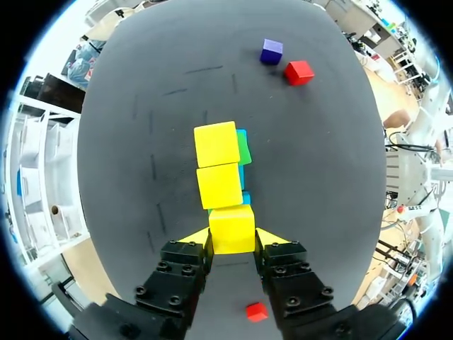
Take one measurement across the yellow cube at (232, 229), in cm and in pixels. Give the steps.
Physical size ≈ 3.1 cm
Opposite edges: (210, 232), (255, 227)
Apparent size = √((255 − 210)² + (232 − 227)²) = 45 px
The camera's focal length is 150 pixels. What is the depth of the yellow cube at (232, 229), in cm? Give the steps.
Distance from the camera = focal length × physical size ÷ apparent size = 150 × 3.1 ÷ 45 = 10.3 cm
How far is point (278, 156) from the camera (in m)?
0.20
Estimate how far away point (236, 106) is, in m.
0.19
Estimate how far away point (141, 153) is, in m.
0.19
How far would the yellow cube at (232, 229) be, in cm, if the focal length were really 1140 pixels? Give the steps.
Distance from the camera = focal length × physical size ÷ apparent size = 1140 × 3.1 ÷ 45 = 78.5 cm
